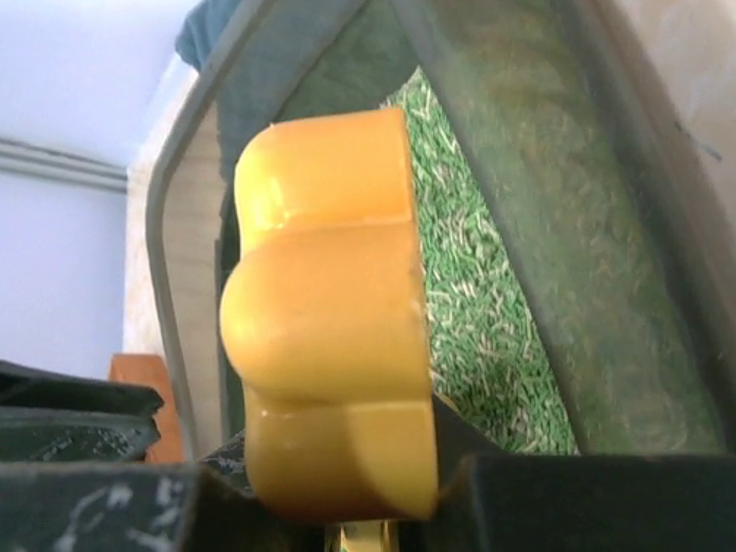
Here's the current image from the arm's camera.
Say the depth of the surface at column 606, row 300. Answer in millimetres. 119 millimeters
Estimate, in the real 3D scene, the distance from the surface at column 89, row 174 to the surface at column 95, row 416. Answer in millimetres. 710 millimeters
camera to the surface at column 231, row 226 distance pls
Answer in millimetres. 354 millimeters
